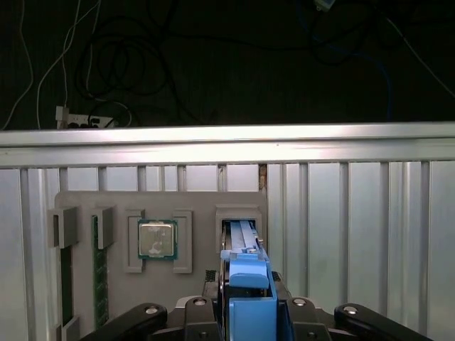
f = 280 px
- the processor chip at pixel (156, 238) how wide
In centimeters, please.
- 3.6cm
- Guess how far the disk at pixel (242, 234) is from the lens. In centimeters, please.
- 19.5cm
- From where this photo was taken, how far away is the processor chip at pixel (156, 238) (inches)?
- 10.2in
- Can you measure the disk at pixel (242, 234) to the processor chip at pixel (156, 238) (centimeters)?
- 10.1cm
